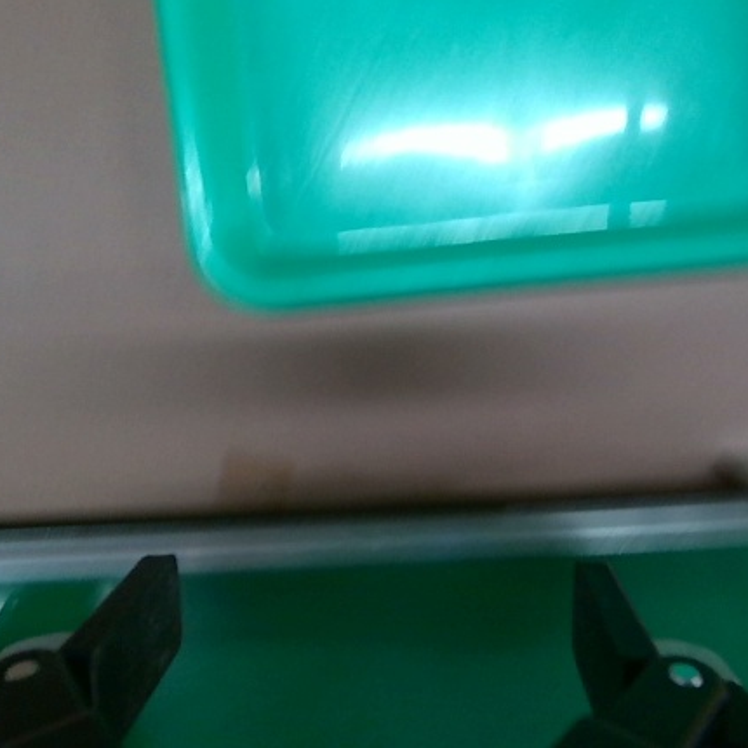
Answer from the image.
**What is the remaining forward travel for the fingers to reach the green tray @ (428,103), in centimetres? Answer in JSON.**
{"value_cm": 11.2}

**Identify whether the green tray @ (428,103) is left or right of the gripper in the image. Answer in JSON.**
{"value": "right"}

